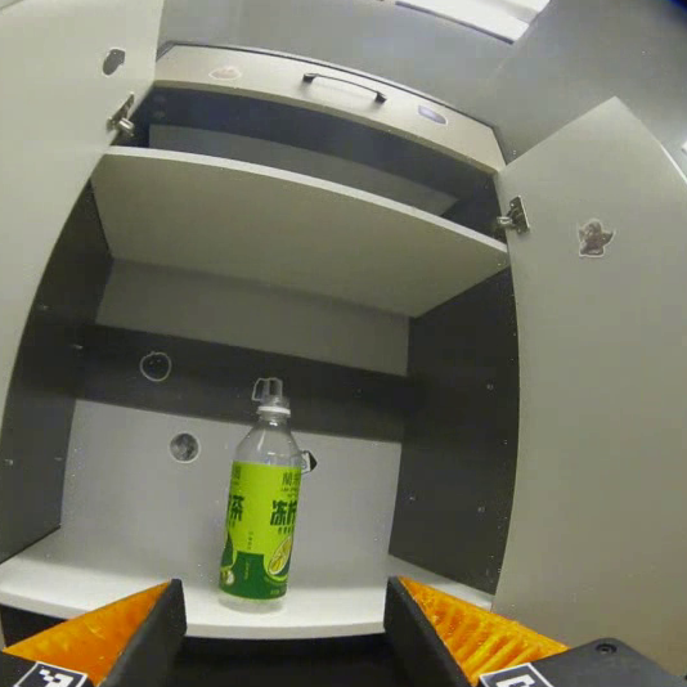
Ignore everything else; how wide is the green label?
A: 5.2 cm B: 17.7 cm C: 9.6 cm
A
